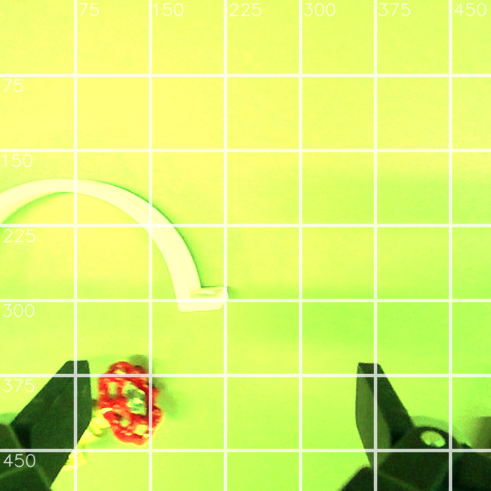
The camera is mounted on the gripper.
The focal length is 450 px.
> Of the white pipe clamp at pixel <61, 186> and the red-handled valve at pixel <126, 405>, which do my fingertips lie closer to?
The red-handled valve
